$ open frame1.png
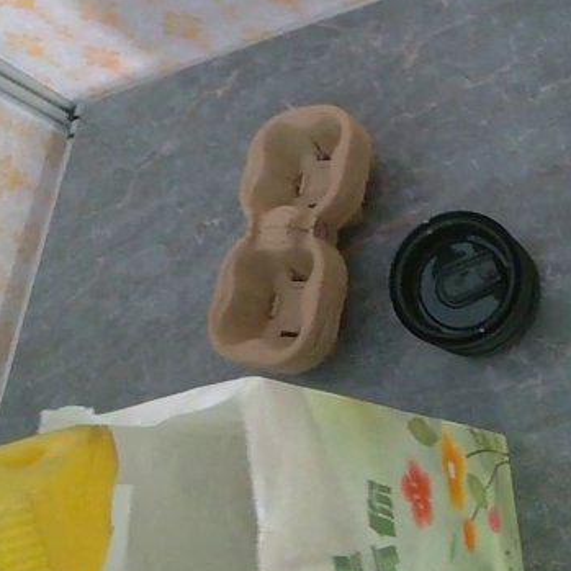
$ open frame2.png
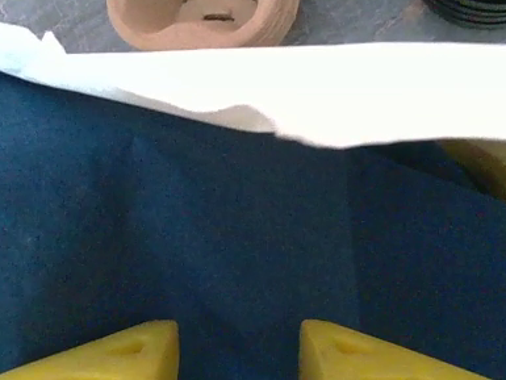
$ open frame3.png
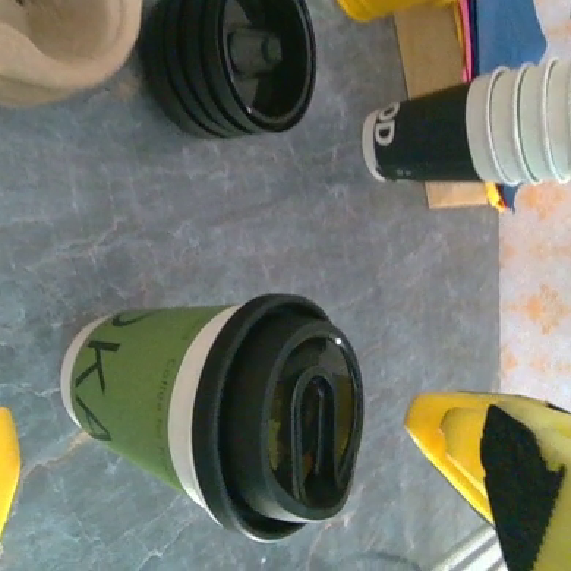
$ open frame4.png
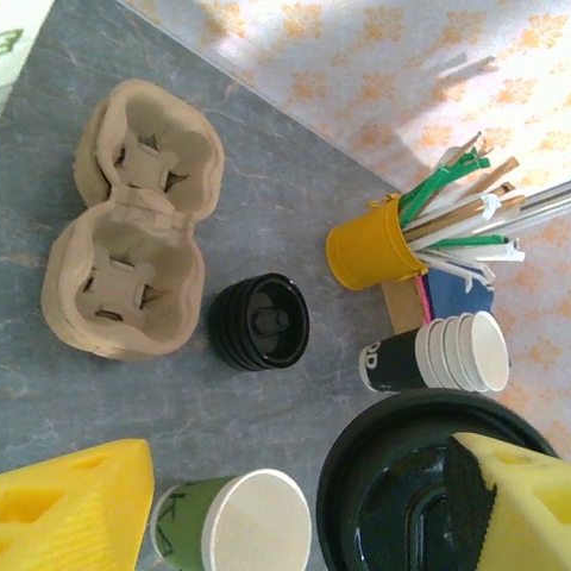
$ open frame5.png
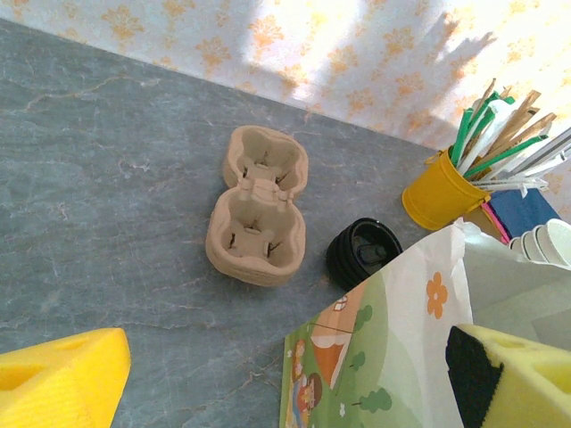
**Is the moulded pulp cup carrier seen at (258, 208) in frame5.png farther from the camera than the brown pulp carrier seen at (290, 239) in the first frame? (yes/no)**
No

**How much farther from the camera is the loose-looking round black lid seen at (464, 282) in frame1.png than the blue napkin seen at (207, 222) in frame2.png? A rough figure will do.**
32 centimeters

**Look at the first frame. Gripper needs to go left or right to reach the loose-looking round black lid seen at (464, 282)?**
Right

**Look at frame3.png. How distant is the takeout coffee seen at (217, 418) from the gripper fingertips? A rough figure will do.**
10 centimeters

